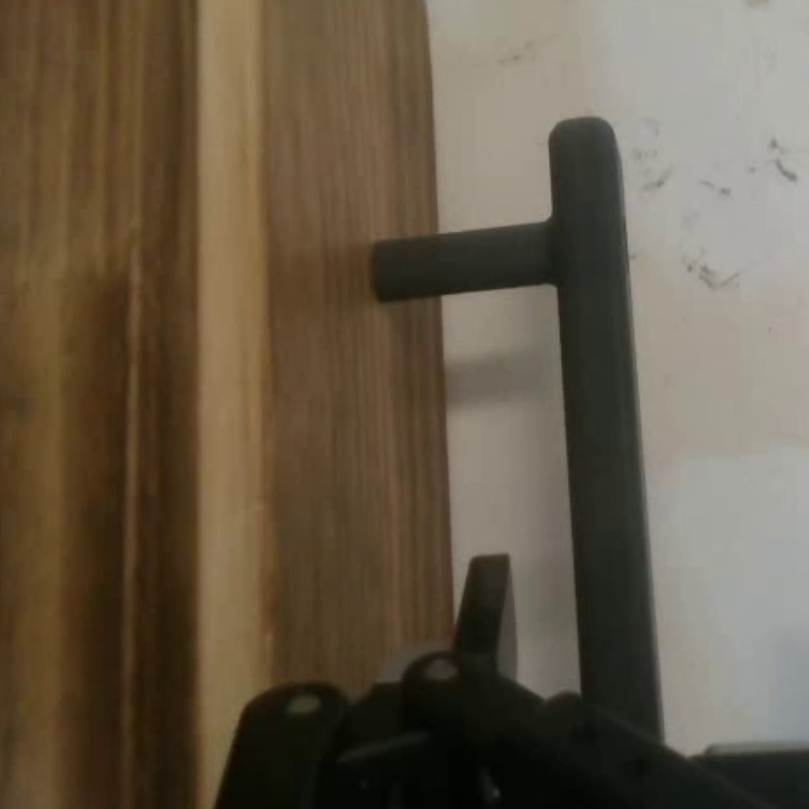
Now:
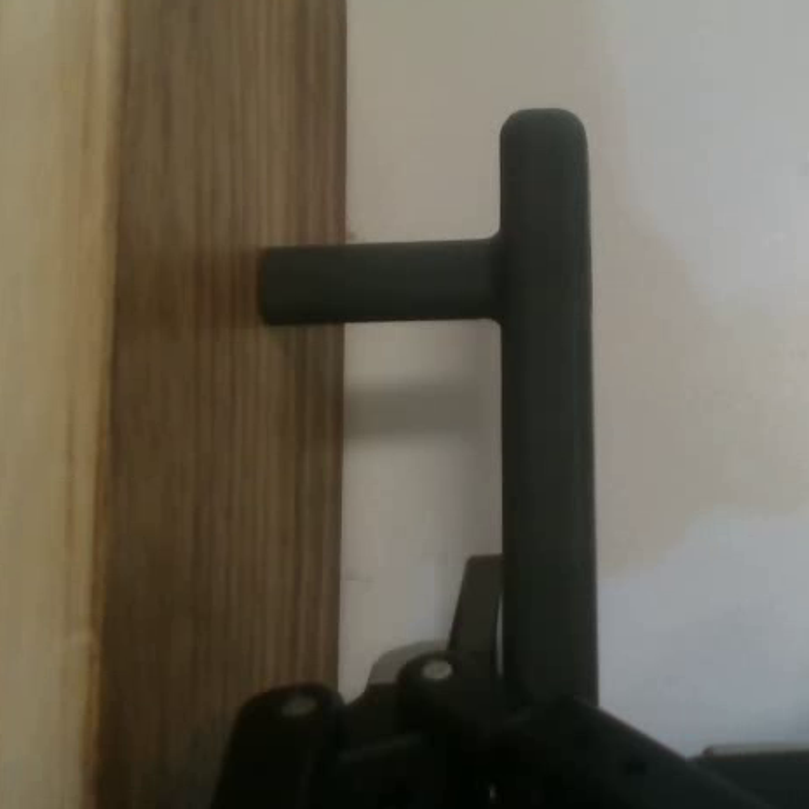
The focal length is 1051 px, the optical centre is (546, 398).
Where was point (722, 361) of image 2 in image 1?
out of view
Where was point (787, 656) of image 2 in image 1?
out of view
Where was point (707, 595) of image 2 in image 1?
out of view
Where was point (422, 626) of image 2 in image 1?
out of view
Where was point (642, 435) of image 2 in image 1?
out of view
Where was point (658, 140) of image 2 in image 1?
out of view
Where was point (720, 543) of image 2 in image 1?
out of view
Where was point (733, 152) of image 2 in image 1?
out of view
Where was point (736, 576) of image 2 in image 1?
out of view
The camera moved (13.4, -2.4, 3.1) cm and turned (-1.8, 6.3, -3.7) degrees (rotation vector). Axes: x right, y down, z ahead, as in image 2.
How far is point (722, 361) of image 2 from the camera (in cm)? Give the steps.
Match in image 1: out of view, so can't triangulate
Estimated depth ≈ 23.5 cm
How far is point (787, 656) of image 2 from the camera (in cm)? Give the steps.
Match in image 1: out of view, so can't triangulate
Estimated depth ≈ 22.5 cm
